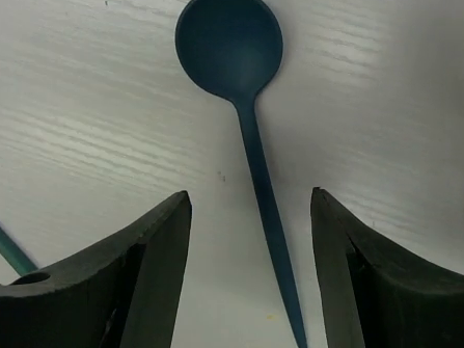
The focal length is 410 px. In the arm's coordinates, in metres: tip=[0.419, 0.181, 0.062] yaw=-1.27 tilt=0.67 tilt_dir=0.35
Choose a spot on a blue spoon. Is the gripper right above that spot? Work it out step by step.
Blue spoon: pixel (229, 42)
Spot straight below the gripper: (255, 177)
Offset right in the picture ≈ -0.008 m
Offset up in the picture ≈ 0.056 m
Picture right, in the arm's axes = (cos(yaw), sin(yaw)) = (cos(-1.27), sin(-1.27)) = (0.296, -0.955)
Picture up, in the arm's axes = (-sin(yaw), cos(yaw)) = (0.955, 0.296)
Move = offset right × picture right + offset up × picture up = -0.008 × (0.296, -0.955) + 0.056 × (0.955, 0.296) = (0.051, 0.024) m
Goal = tip + move = (0.419, 0.181) + (0.051, 0.024) = (0.470, 0.205) m
Distance to move = √(0.051² + 0.024²) = 0.056 m
Lined up (within 0.02 m)? 0.056 ≥ 0.02, so no
